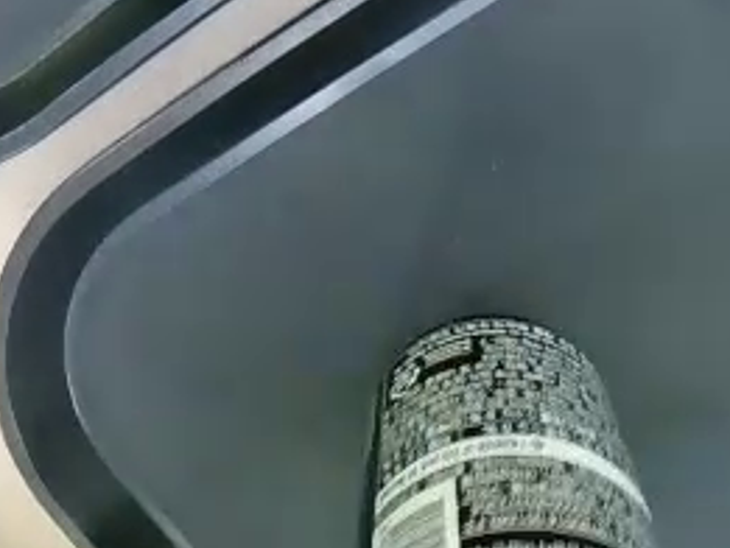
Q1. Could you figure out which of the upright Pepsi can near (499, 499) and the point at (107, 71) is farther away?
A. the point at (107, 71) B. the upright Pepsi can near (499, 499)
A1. A.

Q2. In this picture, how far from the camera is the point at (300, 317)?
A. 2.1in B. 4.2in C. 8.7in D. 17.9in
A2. C.

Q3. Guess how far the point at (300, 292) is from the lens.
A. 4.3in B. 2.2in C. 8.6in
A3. C.

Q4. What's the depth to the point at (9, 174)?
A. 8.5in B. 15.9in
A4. A.

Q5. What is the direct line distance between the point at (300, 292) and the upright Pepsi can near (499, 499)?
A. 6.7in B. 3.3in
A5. B.

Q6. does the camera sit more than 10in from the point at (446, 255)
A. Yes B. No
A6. B.

